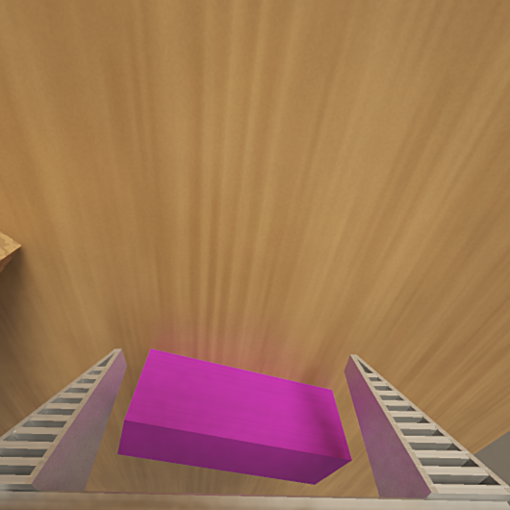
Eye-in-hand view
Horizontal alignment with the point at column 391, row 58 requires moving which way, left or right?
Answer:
Right!
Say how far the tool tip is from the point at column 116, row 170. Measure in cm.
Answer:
roughly 7.7 centimeters
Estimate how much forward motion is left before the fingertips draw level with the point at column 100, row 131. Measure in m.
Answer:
The point at column 100, row 131: 0.008 meters.
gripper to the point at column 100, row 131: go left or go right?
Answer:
Left.
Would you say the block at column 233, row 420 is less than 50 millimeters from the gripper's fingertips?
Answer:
yes
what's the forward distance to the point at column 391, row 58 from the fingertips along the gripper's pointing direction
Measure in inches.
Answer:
0.3 inches along the approach axis.
